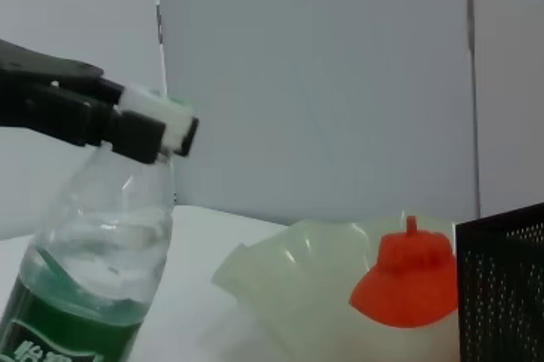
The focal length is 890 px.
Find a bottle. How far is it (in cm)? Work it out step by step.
Pixel: (95, 256)
Opposite edges: (19, 273), (142, 319)
Span in the image = √((142 - 19)² + (319 - 273)²) = 131 px
Physical span ≈ 5.6 cm
Depth = focal length × physical span / span in the image = 890 × 5.6 / 131 = 38.0 cm
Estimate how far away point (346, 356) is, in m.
0.462
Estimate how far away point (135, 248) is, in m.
0.374
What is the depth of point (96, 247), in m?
0.372
